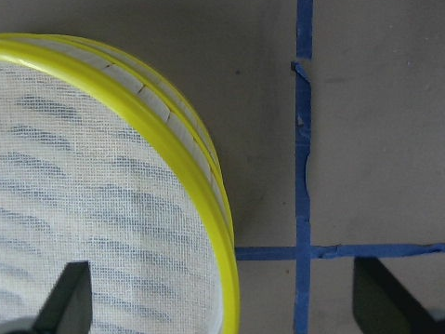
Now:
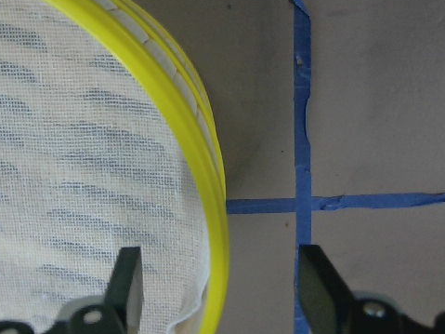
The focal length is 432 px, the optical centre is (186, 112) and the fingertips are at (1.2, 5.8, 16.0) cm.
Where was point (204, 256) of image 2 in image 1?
[215, 307]
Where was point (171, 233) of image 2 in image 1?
[185, 286]
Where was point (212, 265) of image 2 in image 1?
[225, 313]
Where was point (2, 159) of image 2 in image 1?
[36, 217]
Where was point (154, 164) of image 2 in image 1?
[172, 223]
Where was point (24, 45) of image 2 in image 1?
[62, 118]
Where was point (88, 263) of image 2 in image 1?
[109, 312]
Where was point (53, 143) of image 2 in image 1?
[83, 203]
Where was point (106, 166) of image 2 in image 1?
[129, 224]
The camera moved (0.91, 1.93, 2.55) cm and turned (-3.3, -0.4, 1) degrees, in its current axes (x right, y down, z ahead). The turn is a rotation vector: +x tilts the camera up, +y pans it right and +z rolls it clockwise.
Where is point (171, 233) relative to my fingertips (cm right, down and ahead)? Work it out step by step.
In image 1: (185, 286)
Lens distortion: small
Without the rotation = (185, 286) rotated by (3.3, 0.4, -1) degrees = (191, 258)
Shift in y = 258 - 233 = 25 px
Pixels from centre = 258 - 112 = 146 px
Depth = (focal length * move down - pixels from centre * move ahead) / shift = (432 * 1.93 - 146 * 2.55) / 25 = (833.76 - 372.3) / 25 = 461.46 / 25 = 18.5 cm
Right of the camera = (x - centre x) * depth / focal length = (171 - 186) * 18.5 / 432 = -0.6 cm
Down from the camera = (y - centre y) * depth / focal length = (233 - 112) * 18.5 / 432 = 5.2 cm
From the fingertips = (right, down, depth) - fingertips = (-0.6, 5.2, 18.5) - (1.2, 5.8, 16.0) = (-1.8, -0.6, 2.5) cm
Would closing now pinch that exact spot? no
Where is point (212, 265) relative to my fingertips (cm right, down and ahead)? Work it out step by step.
In image 1: (225, 313)
Lens distortion: small
Without the rotation = (225, 313) rotated by (3.3, 0.4, -1) degrees = (230, 283)
Shift in x = 230 - 212 = 18 px
Pixels from centre = 230 - 186 = 44 px
Depth = (focal length * move right - pixels from centre * move ahead) / shift = (432 * 0.91 - 44 * 2.55) / 18 = (393.12 - 112.2) / 18 = 280.92 / 18 = 15.6 cm
Right of the camera = (x - centre x) * depth / focal length = (212 - 186) * 15.6 / 432 = 0.9 cm
Down from the camera = (y - centre y) * depth / focal length = (265 - 112) * 15.6 / 432 = 5.5 cm
From the fingertips = (right, down, depth) - fingertips = (0.9, 5.5, 15.6) - (1.2, 5.8, 16.0) = (-0.3, -0.3, -0.4) cm
Would closing now pinch that exact spot? yes
